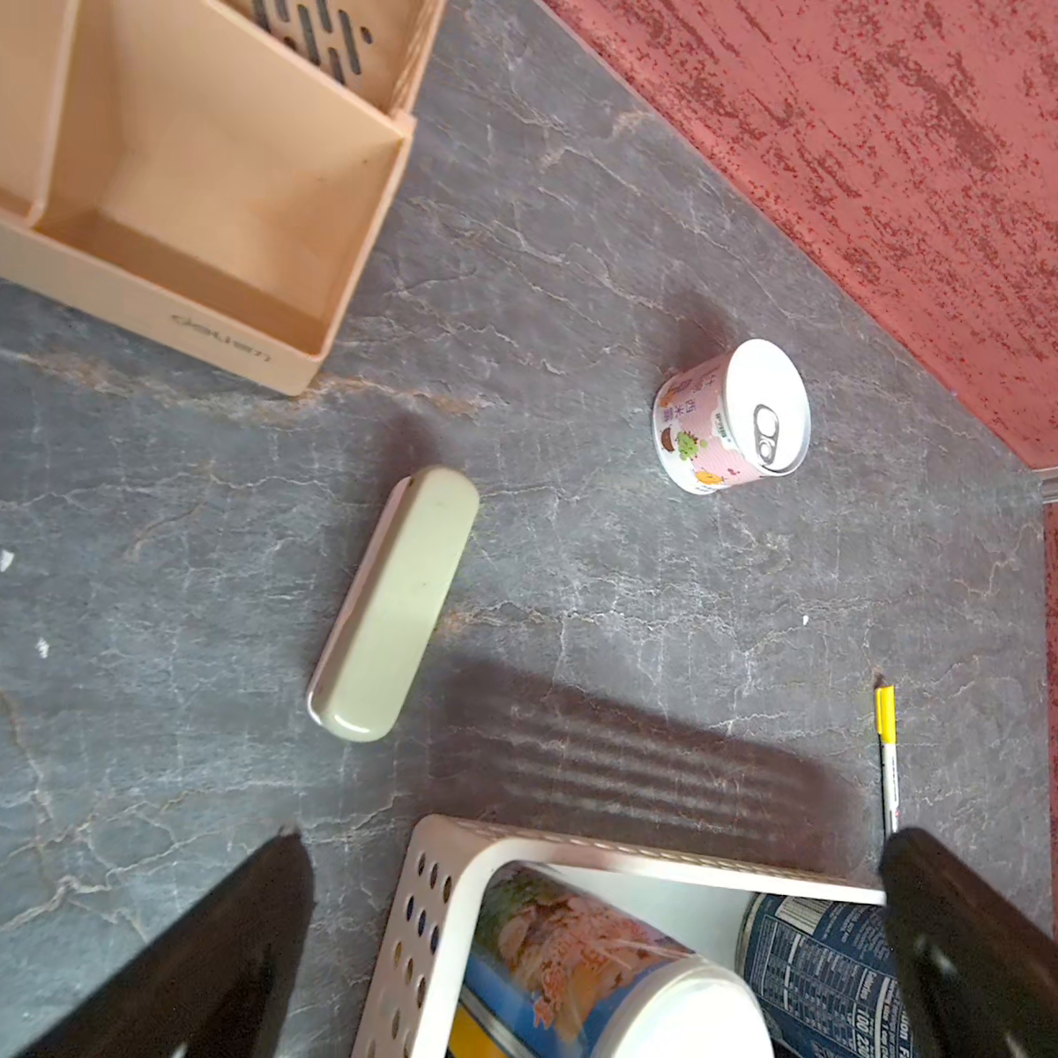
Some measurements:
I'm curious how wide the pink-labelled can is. around 9.4 centimetres
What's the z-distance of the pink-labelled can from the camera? around 32.5 centimetres
